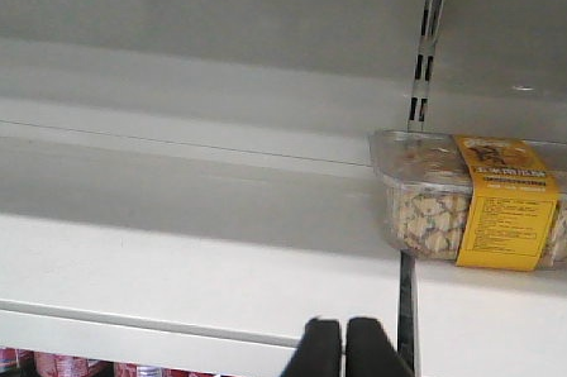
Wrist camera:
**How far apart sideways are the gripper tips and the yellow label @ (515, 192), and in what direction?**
6.0 in to the right.

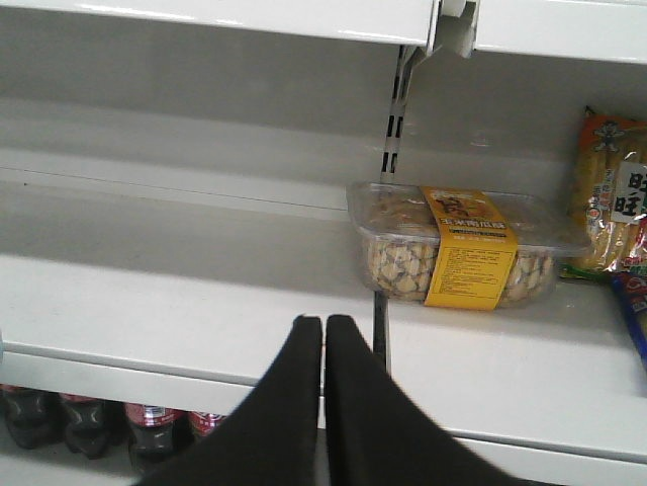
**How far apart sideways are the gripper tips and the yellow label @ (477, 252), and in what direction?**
6.0 in to the right.

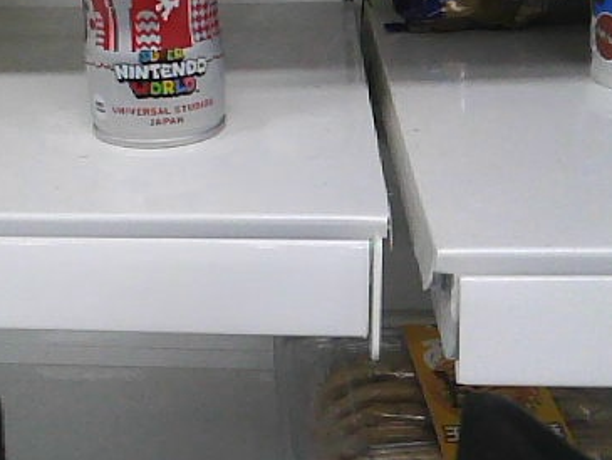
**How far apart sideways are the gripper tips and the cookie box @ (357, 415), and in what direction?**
3.1 in to the right.

